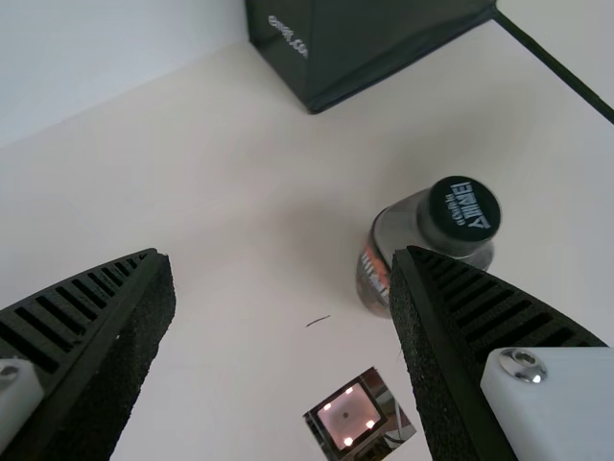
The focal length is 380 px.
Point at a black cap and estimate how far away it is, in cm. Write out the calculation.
Pixel: (459, 213)
Endpoints: (432, 186), (483, 244)
Span in the image = sqrt((483 - 432)^2 + (244 - 186)^2) = 77 px
Actual span: about 3.8 cm
Depth = focal length * actual span / span in the image = 380 * 3.8 / 77 = 18.8 cm
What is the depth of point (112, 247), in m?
0.343
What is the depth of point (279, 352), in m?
0.314
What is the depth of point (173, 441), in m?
0.287
